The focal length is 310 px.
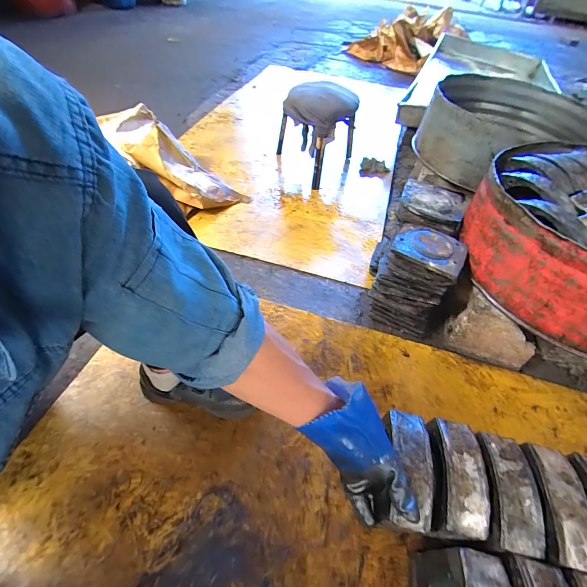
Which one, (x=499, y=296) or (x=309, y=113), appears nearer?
(x=499, y=296)

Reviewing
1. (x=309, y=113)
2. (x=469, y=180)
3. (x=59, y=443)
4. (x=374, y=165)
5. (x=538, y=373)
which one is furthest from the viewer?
(x=374, y=165)

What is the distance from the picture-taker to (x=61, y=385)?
712mm

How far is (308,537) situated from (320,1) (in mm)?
2314

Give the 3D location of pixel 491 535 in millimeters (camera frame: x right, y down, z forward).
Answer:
(284, 347, 451)

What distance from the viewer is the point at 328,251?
1071 mm

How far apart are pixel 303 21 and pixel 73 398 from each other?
2.147 metres

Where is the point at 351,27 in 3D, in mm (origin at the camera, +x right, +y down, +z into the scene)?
(324, -1481, 1751)

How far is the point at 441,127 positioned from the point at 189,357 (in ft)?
3.211

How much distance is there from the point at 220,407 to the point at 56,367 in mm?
427

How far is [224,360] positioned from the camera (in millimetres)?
334

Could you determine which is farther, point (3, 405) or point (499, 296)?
point (499, 296)

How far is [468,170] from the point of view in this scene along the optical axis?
37.52 inches

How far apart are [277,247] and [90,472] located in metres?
0.758

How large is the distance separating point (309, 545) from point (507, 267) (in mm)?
657

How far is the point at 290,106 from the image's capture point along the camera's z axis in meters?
1.139

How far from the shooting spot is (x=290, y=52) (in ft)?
5.827

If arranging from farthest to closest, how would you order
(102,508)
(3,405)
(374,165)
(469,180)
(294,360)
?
(374,165) > (469,180) > (102,508) > (294,360) > (3,405)

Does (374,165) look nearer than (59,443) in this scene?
No

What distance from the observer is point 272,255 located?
3.402ft

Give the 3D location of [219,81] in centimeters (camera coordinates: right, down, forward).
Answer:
(-41.5, -118.0, 175.1)

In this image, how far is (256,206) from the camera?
1.205 metres

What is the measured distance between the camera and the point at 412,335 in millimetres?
861
